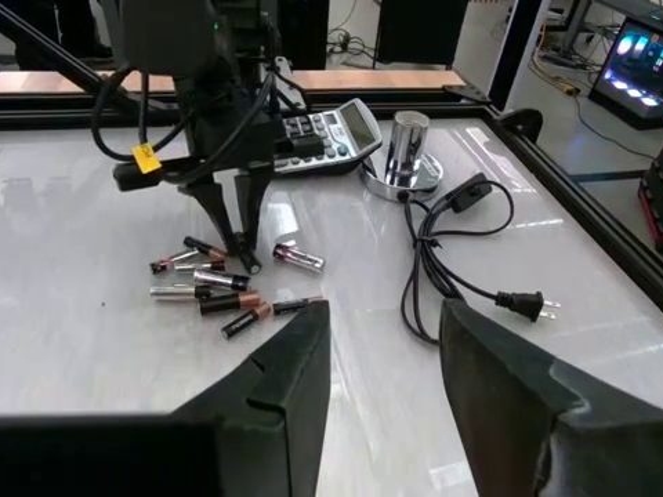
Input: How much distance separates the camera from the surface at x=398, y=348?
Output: The picture puts the surface at x=398, y=348 at a depth of 35.4 cm.
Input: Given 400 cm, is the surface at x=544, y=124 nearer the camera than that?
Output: Yes
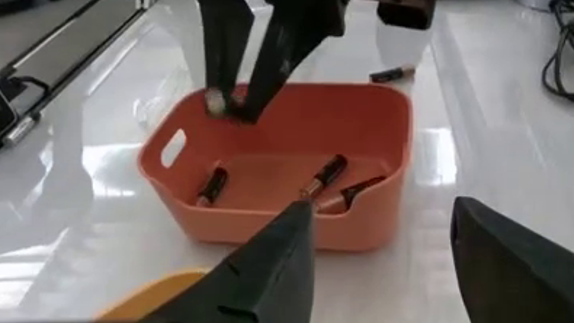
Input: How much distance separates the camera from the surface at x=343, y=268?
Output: The picture puts the surface at x=343, y=268 at a depth of 26.7 cm.
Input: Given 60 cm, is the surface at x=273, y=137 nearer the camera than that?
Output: Yes
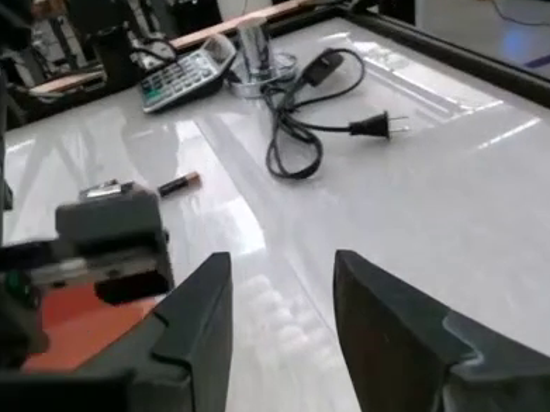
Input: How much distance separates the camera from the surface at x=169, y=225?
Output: The picture puts the surface at x=169, y=225 at a depth of 39.6 cm.
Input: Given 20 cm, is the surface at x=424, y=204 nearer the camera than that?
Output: No
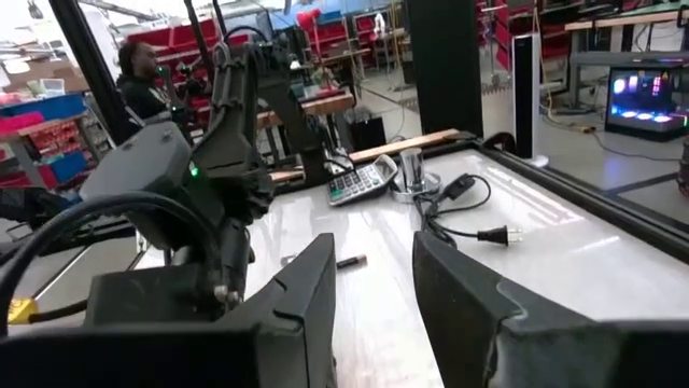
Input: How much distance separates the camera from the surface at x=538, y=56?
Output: The picture puts the surface at x=538, y=56 at a depth of 236.3 cm.
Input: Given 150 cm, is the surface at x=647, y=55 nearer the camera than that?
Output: No
